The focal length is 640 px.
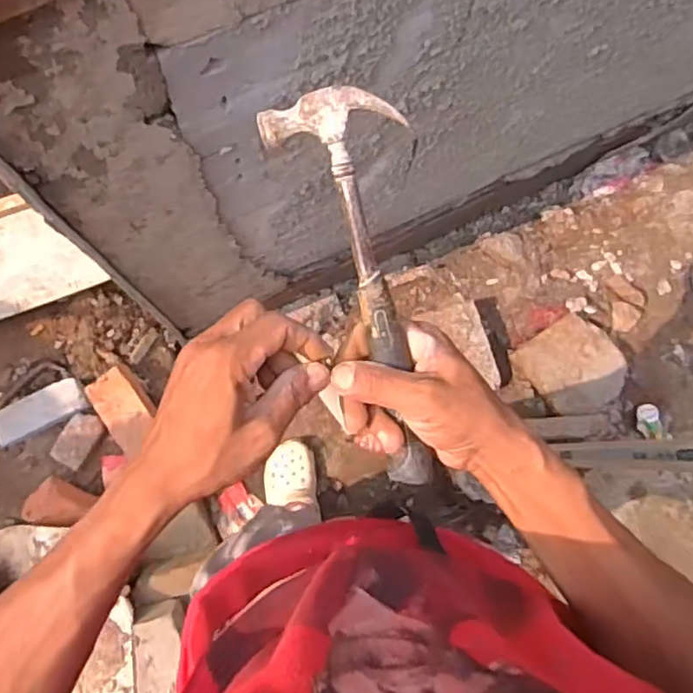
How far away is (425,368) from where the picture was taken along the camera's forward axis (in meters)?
0.438

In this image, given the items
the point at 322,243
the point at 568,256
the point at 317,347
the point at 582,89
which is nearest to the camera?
the point at 317,347

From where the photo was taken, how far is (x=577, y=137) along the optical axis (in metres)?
1.423

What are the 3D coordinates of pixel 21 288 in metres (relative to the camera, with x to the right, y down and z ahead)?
(-0.667, -0.119, 1.276)

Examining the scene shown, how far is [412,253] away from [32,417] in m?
0.931

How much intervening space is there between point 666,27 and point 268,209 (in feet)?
2.200

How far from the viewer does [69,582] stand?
1.175 ft

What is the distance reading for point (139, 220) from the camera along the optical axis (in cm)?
80.5

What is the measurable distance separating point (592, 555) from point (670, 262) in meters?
1.226

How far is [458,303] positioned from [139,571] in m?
0.846

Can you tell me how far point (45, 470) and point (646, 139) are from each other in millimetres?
1535

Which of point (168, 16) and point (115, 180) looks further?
point (115, 180)

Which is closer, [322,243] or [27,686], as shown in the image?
[27,686]

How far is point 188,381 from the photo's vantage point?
38.2cm

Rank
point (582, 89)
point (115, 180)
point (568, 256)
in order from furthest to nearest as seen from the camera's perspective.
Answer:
point (568, 256), point (582, 89), point (115, 180)

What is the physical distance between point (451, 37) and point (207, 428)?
59.0 centimetres

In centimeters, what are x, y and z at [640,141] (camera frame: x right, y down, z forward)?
(68.0, -48.0, 150.9)

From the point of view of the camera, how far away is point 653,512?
133.1 cm

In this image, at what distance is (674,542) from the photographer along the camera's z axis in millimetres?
1315

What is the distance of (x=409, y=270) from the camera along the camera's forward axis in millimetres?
1491

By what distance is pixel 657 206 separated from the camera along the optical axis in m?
1.490

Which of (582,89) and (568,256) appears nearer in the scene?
(582,89)

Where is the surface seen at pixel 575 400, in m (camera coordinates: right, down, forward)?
(0.458, 0.105, 1.341)
